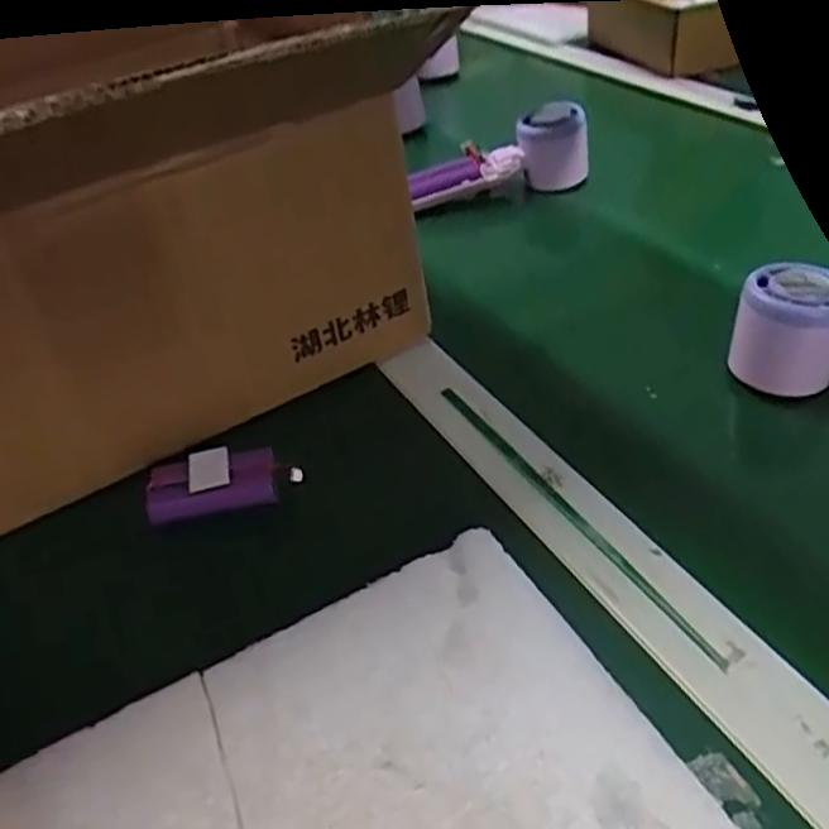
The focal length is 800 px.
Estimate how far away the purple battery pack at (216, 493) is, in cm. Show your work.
Edge pixels: (145, 498), (302, 468)
Physical size ≈ 8.6 cm
Apparent size = √((302 − 145)² + (498 − 468)²) = 160 px
Depth = focal length × physical size / apparent size = 800 × 8.6 / 160 = 43.0 cm
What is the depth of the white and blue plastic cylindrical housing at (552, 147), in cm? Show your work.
Edge pixels: (552, 101), (552, 193)
Physical size ≈ 8.0 cm
Apparent size = 193 − 101 = 92 px
Depth = focal length × physical size / apparent size = 800 × 8.0 / 92 = 69.6 cm
